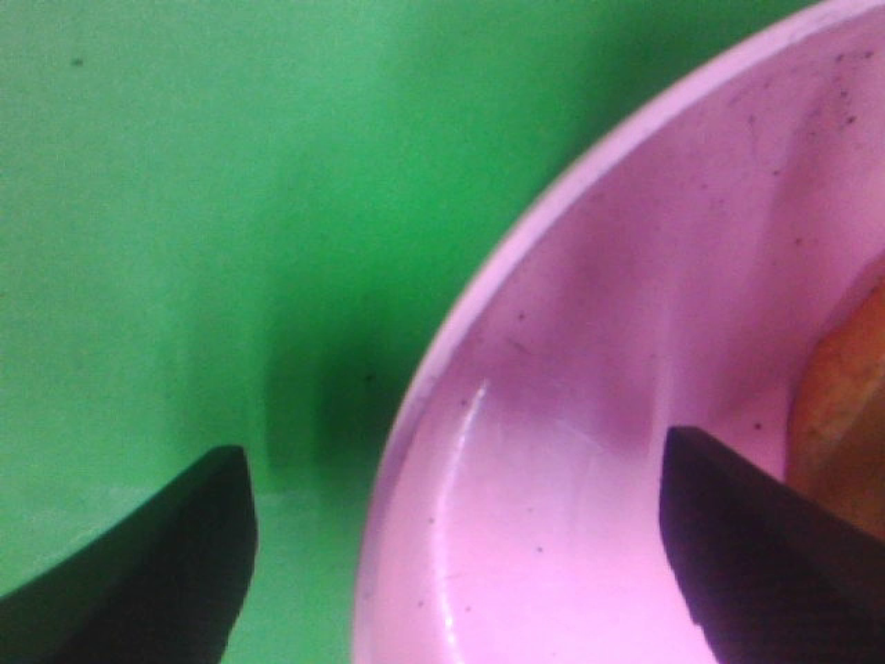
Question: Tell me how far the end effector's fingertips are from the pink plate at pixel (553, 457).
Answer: About 2.1 cm.

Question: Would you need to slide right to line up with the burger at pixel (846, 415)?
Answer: Yes.

